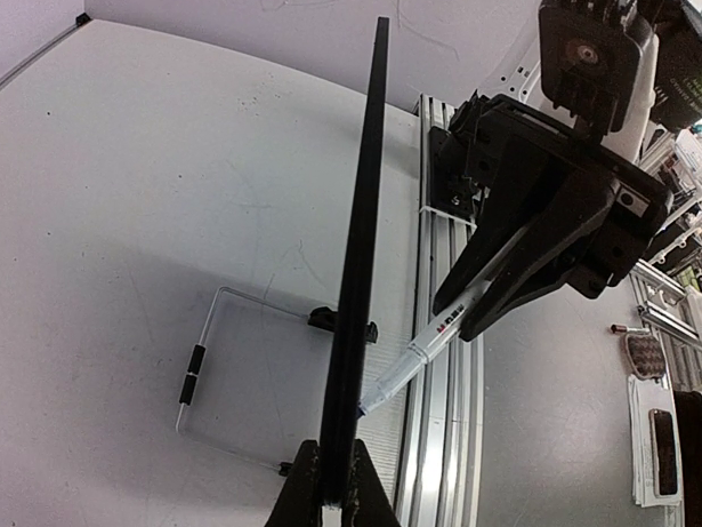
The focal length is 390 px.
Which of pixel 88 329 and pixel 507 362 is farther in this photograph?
pixel 507 362

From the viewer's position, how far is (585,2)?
81 millimetres

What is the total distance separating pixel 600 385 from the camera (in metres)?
0.493

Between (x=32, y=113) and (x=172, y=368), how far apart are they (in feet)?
1.453

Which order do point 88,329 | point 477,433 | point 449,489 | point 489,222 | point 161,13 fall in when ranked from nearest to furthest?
point 489,222
point 88,329
point 449,489
point 477,433
point 161,13

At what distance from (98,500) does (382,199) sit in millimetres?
489

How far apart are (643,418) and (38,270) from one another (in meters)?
0.866

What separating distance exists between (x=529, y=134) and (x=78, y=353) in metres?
0.388

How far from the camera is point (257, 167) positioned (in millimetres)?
489

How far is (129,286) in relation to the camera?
347mm

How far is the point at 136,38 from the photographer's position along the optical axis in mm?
566

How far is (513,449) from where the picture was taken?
392mm

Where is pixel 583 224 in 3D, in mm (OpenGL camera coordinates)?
(93, 15, -135)

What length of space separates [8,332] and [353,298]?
0.392 m

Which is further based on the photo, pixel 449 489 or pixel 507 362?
pixel 507 362

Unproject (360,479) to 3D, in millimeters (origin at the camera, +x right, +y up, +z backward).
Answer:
(2, -45, -73)

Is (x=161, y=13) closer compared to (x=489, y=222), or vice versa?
(x=489, y=222)

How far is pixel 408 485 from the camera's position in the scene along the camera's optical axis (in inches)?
13.05

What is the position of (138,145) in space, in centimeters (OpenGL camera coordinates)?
(-27.8, 15.4, -44.2)

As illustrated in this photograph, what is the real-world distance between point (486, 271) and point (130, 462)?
1.035 ft

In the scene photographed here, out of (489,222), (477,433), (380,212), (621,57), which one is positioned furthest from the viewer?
(380,212)

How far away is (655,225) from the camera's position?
13.9 centimetres

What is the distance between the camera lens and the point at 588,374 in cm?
49.6
